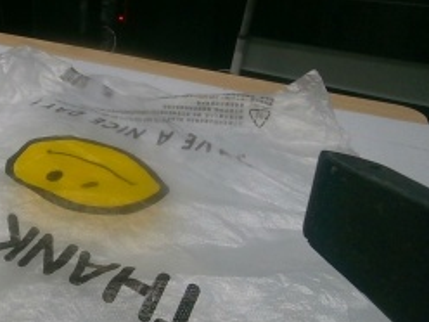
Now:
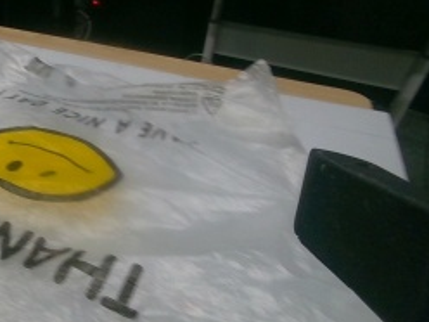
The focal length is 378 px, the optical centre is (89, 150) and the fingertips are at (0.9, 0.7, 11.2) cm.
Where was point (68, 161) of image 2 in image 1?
[110, 172]
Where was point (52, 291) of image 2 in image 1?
[101, 311]
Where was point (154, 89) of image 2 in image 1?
[197, 99]
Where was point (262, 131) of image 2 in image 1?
[316, 145]
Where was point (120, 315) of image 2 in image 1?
out of view
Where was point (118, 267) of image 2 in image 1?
[172, 287]
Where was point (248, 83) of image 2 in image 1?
[298, 95]
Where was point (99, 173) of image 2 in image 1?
[143, 186]
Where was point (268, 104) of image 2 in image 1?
[322, 117]
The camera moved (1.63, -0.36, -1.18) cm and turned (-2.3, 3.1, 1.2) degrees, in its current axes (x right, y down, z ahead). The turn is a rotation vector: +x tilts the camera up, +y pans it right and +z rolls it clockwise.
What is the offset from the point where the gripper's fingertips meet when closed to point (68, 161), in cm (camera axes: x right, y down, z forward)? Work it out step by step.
Match in image 1: (110, 172)
Lens distortion: small
Without the rotation = (110, 172) rotated by (2.3, -3.1, -1.2) degrees = (90, 157)
Parallax in x = 90 - 68 = 22 px
Pixels from centre = 90 - 89 = 1 px
Depth = (focal length * move right - pixels from centre * move ahead) / parallax = (378 * 1.63 - 1 * (-1.18)) / 22 = (616.14 - (-1.18)) / 22 = 617.32 / 22 = 28.1 cm
Right of the camera = (x - centre x) * depth / focal length = (68 - 89) * 28.1 / 378 = -1.6 cm
Down from the camera = (y - centre y) * depth / focal length = (161 - 150) * 28.1 / 378 = 0.8 cm
From the fingertips = (right, down, depth) - fingertips = (-1.6, 0.8, 28.1) - (0.9, 0.7, 11.2) = (-2.5, 0.1, 16.9) cm
Would the fingertips close on that exact spot? no
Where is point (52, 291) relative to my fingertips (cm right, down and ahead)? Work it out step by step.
Match in image 1: (101, 311)
Lens distortion: small
Without the rotation = (101, 311) rotated by (2.3, -3.1, -1.2) degrees = (84, 293)
Parallax in x = 84 - 52 = 32 px
Pixels from centre = 84 - 89 = -5 px
Depth = (focal length * move right - pixels from centre * move ahead) / parallax = (378 * 1.63 - (-5) * (-1.18)) / 32 = (616.14 - 5.9) / 32 = 610.24 / 32 = 19.1 cm
Right of the camera = (x - centre x) * depth / focal length = (52 - 89) * 19.1 / 378 = -1.9 cm
Down from the camera = (y - centre y) * depth / focal length = (291 - 150) * 19.1 / 378 = 7.1 cm
From the fingertips = (right, down, depth) - fingertips = (-1.9, 7.1, 19.1) - (0.9, 0.7, 11.2) = (-2.8, 6.4, 7.9) cm
Would the fingertips close on that exact spot? no
